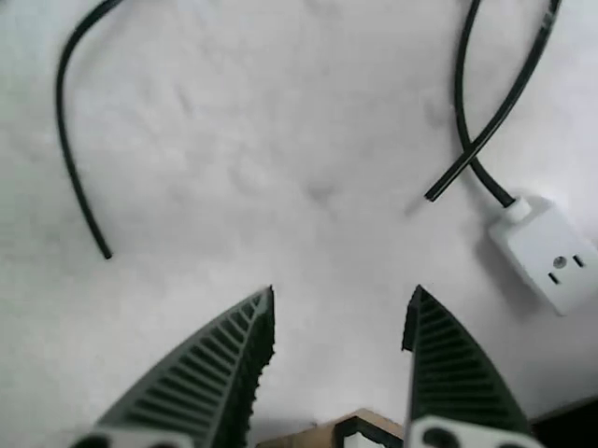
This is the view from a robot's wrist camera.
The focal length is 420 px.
<question>Tell me which of the outlet socket @ (548, 254) and the spot at pixel (227, 318) sits nearer to the lens.
[A] the spot at pixel (227, 318)
[B] the outlet socket @ (548, 254)</question>
<answer>[A] the spot at pixel (227, 318)</answer>
<question>Measured from the camera, is the spot at pixel (445, 407) farther than the spot at pixel (32, 147)?
[A] No
[B] Yes</question>
<answer>[A] No</answer>
<question>dist the outlet socket @ (548, 254) to the spot at pixel (227, 318)?
[A] 13.5 centimeters
[B] 6.3 centimeters</question>
<answer>[A] 13.5 centimeters</answer>
